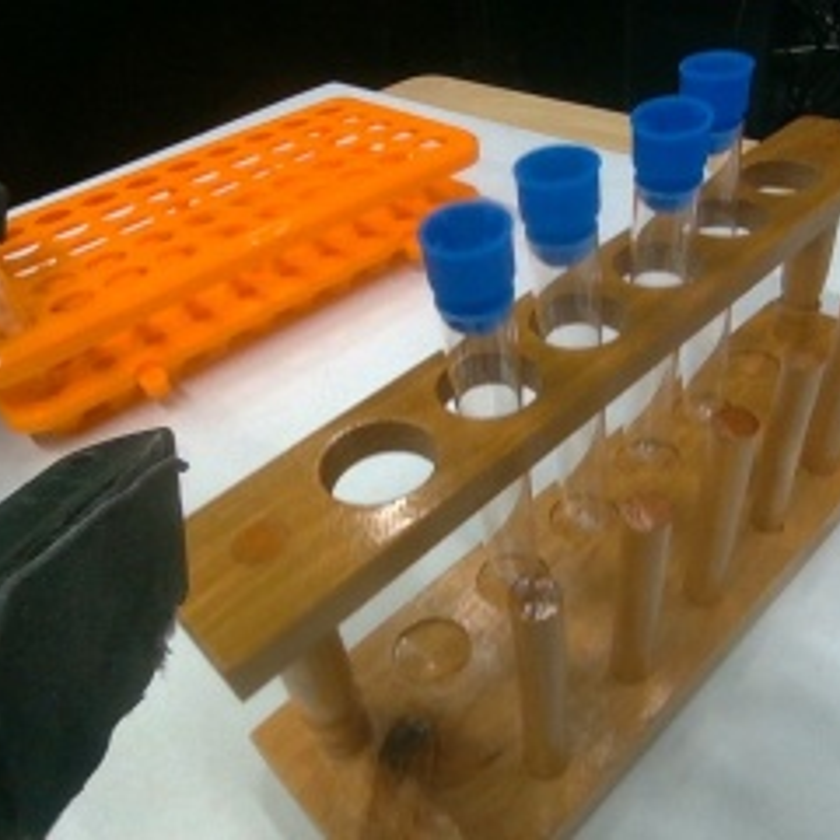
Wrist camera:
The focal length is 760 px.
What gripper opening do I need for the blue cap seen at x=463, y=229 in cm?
1.4 centimeters
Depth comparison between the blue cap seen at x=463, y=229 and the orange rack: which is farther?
the orange rack
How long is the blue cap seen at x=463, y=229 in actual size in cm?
2.2 centimeters
